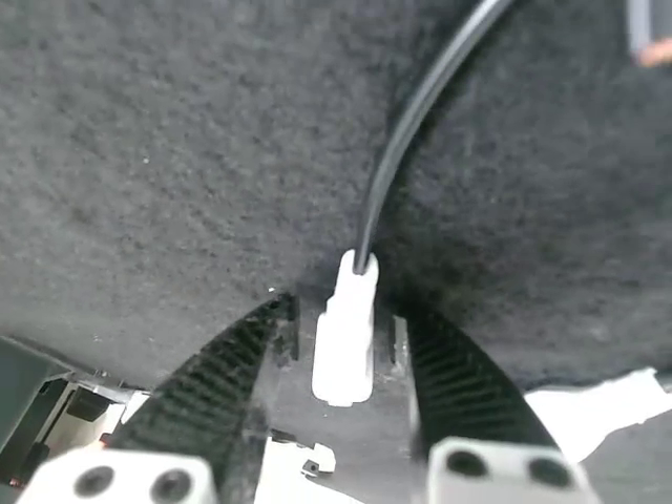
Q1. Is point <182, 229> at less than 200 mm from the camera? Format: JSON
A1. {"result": true}

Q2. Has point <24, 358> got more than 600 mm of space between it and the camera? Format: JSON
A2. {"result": false}

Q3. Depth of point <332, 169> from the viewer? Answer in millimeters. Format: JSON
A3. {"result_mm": 84}

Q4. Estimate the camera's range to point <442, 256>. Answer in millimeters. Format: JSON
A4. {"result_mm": 97}

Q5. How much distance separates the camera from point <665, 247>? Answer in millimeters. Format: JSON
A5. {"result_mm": 78}

